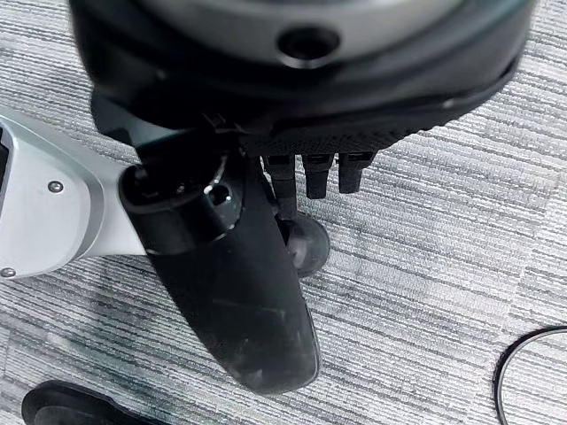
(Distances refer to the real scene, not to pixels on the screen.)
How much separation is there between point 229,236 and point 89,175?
10.5cm

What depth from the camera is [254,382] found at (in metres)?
0.088

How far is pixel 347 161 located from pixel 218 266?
86mm

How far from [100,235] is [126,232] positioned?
0.013 meters

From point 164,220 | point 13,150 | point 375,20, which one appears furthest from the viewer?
point 13,150

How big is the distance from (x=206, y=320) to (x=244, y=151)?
4.8 centimetres

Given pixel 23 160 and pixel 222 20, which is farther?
pixel 23 160

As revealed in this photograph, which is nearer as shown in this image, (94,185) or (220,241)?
(220,241)

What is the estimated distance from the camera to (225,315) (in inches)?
2.97

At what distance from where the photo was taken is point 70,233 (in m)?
0.126

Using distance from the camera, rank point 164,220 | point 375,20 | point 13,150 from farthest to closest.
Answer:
1. point 13,150
2. point 164,220
3. point 375,20

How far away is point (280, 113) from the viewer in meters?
0.055

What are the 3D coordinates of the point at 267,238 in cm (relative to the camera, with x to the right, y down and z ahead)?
(-0.5, 0.5, 7.6)

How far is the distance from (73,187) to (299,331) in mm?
119

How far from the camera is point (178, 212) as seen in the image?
2.41 inches

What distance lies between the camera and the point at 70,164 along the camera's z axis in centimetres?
12.2

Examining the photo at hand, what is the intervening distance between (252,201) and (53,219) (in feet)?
0.353

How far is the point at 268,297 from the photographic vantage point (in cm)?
7.7

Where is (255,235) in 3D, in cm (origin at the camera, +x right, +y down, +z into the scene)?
(-0.8, 0.4, 7.2)

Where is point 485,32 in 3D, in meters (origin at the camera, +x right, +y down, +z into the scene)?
(0.034, -0.032, 0.045)

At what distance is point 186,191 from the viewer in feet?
0.201

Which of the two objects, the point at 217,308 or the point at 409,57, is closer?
the point at 409,57

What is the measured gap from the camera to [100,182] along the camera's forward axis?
13.5cm
